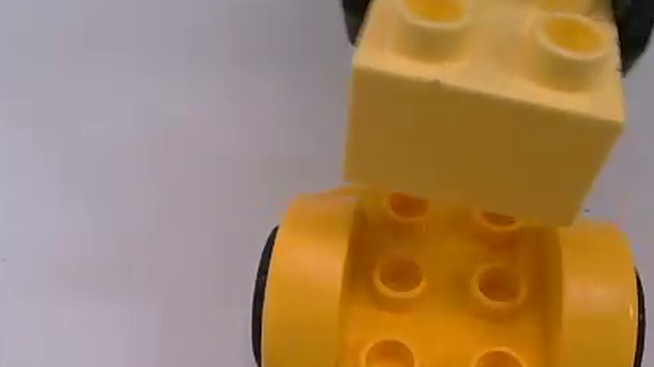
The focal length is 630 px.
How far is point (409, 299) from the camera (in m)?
0.097
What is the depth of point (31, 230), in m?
0.134
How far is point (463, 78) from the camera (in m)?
0.071
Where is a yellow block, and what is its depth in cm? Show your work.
Location: (484, 131)
Edges: (356, 44), (623, 101)
Apparent size = √((623 - 356)² + (101 - 44)²) = 273 px
Physical size ≈ 3.2 cm
Depth = focal length · physical size / apparent size = 630 · 3.2 / 273 = 7.4 cm
